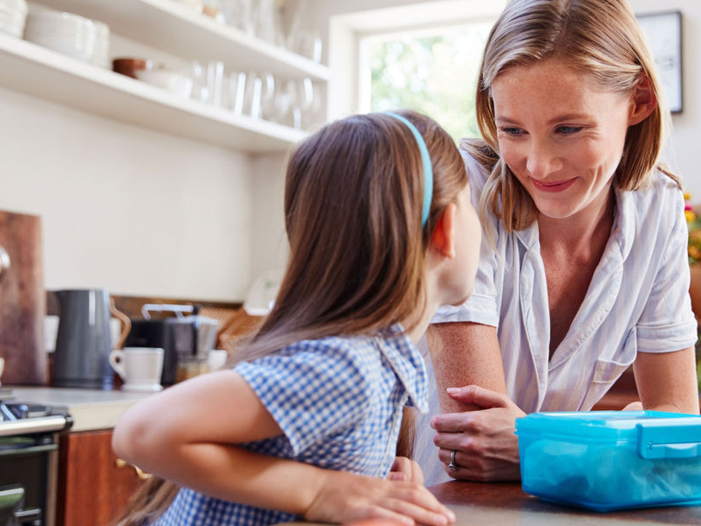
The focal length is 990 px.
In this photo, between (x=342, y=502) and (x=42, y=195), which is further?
(x=42, y=195)

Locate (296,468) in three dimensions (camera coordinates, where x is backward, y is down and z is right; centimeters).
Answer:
(-81, 17, -4)

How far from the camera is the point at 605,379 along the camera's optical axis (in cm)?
137

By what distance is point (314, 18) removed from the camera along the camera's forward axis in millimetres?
3881

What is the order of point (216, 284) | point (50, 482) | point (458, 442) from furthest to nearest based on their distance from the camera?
point (216, 284) > point (50, 482) > point (458, 442)

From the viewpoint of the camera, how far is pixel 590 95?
1.17 metres

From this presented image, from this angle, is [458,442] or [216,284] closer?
[458,442]

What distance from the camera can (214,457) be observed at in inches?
30.0

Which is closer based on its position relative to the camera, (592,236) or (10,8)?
(592,236)

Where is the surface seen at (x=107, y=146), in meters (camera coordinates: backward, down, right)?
(-3.16, -0.37, -0.78)

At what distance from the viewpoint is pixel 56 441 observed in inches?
83.1

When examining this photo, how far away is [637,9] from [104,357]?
2139mm

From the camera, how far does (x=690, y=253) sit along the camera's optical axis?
122 inches

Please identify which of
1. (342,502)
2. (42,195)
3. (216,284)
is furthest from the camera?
(216,284)

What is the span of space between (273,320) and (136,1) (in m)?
2.14

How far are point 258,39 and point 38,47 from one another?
1042 millimetres

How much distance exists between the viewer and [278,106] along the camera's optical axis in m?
3.48

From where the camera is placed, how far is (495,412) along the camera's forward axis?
1.11 metres

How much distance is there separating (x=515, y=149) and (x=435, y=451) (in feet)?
1.37

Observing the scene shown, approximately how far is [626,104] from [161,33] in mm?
2216

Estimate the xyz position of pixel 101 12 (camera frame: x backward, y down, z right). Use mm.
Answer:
(-2984, -756, -752)

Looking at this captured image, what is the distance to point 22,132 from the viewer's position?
9.36 feet

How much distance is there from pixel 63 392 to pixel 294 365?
6.24ft
